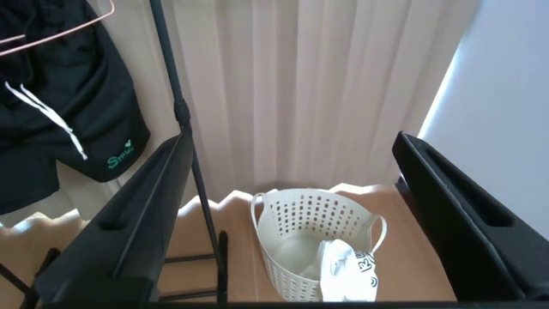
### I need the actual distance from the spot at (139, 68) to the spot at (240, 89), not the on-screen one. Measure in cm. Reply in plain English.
~36.2 cm

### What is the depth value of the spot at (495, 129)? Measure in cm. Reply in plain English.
94.5 cm from the camera.

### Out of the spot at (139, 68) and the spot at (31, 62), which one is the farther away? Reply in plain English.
It would be the spot at (139, 68).

